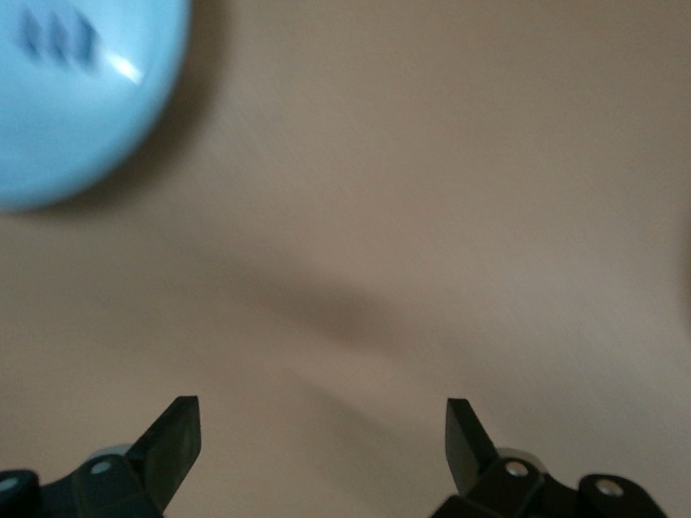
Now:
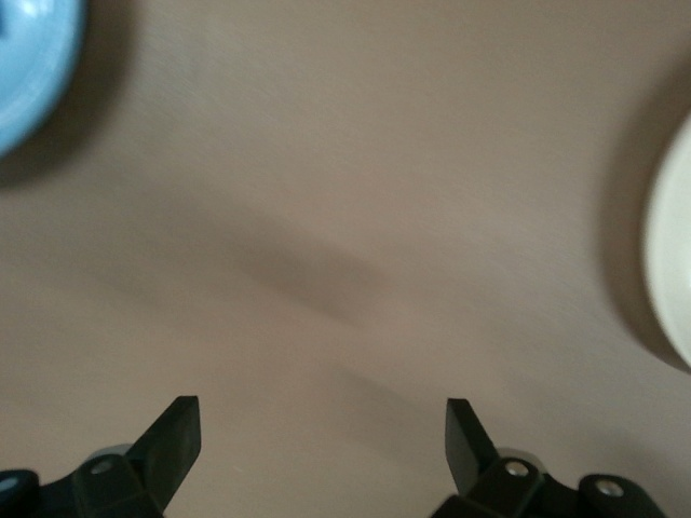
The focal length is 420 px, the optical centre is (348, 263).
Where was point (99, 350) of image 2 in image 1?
[160, 396]
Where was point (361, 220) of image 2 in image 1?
[449, 268]
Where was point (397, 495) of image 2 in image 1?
out of view
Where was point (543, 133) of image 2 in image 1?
[638, 186]
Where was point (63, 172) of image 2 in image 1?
[143, 207]
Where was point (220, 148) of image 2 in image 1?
[308, 189]
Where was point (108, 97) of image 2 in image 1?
[198, 135]
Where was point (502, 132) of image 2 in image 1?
[596, 184]
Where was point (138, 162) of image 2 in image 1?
[222, 200]
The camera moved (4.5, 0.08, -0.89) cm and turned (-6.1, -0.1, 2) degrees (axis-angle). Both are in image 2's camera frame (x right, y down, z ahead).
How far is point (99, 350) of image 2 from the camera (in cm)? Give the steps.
Match in image 1: (160, 396)
Lens distortion: small
With the camera's turn undone = (160, 396) rotated by (6.1, 0.1, -2) degrees = (170, 354)
Parallax in x = 170 - 99 = 71 px
Pixels from centre = 170 - 348 = -178 px
Depth = (focal length * move right - pixels from centre * move ahead) / parallax = (420 * 4.5 - (-178) * (-0.89)) / 71 = (1890 - 158.42) / 71 = 1731.58 / 71 = 24.4 cm
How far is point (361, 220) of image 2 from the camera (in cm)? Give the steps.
Match in image 1: (449, 268)
Lens distortion: small
With the camera's turn undone = (449, 268) rotated by (6.1, 0.1, -2) degrees = (450, 220)
Parallax in x = 450 - 361 = 89 px
Pixels from centre = 450 - 348 = 102 px
Depth = (focal length * move right - pixels from centre * move ahead) / parallax = (420 * 4.5 - 102 * (-0.89)) / 89 = (1890 - (-90.78)) / 89 = 1980.78 / 89 = 22.3 cm
